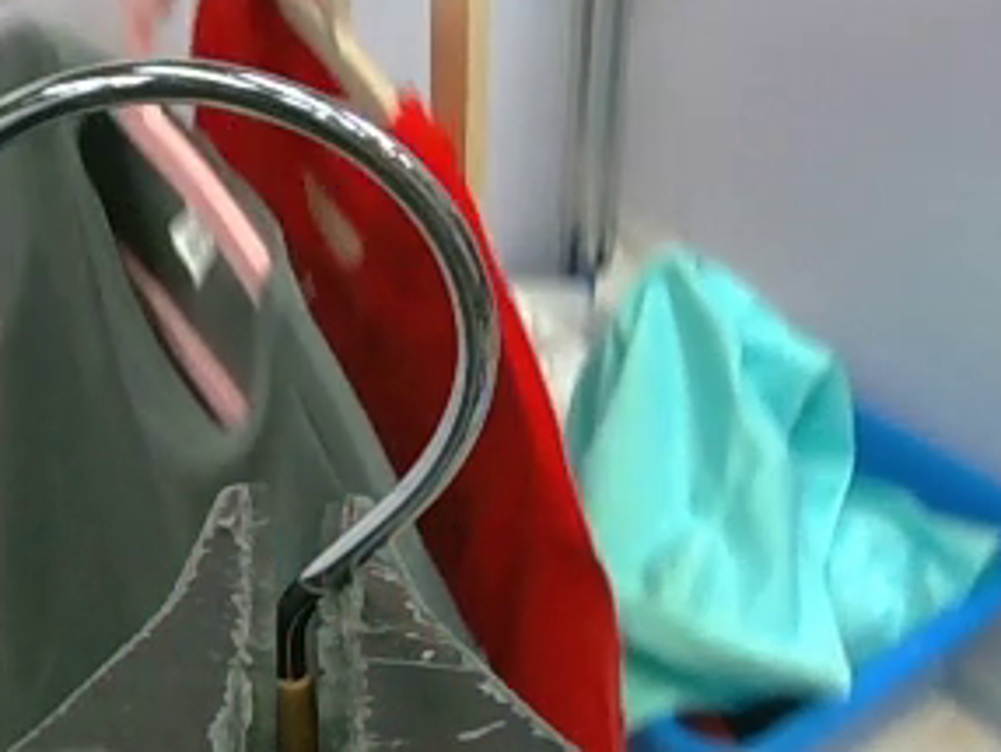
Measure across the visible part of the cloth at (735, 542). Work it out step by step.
Physical size ≈ 21.1 cm
Edge pixels: (580, 381), (852, 664)
Size in pixels = √((852 - 580)² + (664 - 381)²) = 393 px
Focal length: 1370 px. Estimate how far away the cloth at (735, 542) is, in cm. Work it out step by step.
Depth = focal length · physical size / size in pixels = 1370 · 21.1 / 393 = 73.6 cm
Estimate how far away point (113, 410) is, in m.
0.625
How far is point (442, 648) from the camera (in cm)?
10.1
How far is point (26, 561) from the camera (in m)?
0.748
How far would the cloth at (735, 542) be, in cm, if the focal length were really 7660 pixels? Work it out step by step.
Depth = focal length · physical size / size in pixels = 7660 · 21.1 / 393 = 411.3 cm
